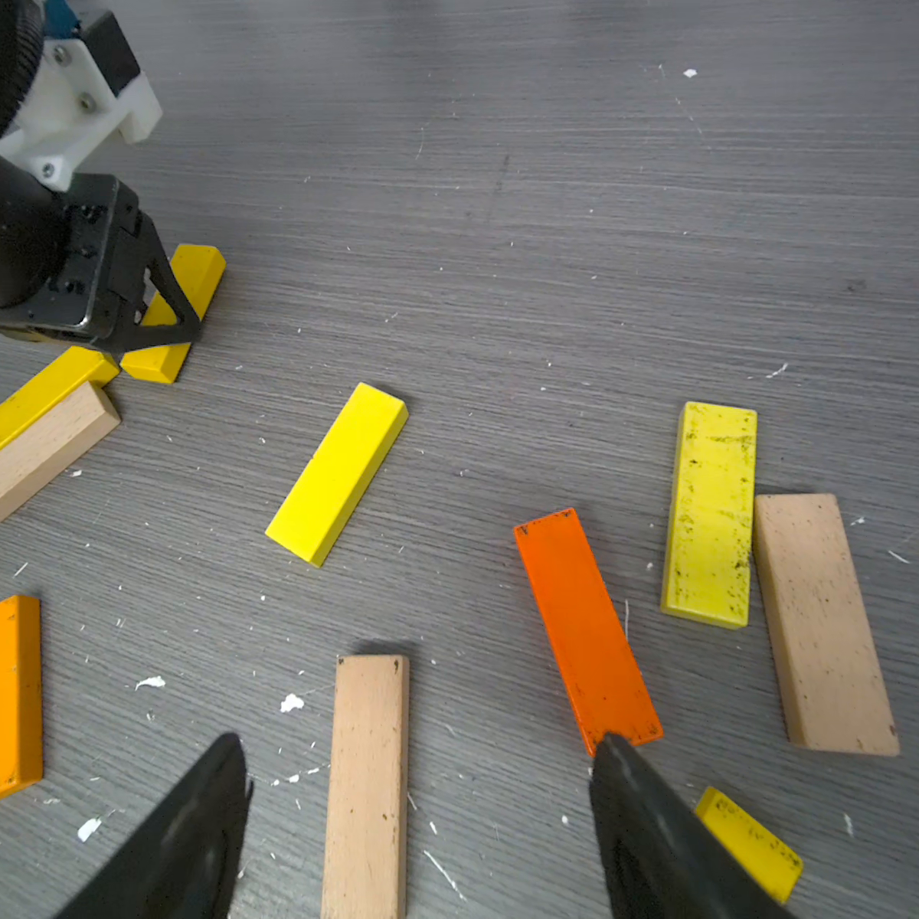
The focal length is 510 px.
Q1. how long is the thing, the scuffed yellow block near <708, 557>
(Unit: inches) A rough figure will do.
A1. Best guess, 3 inches.

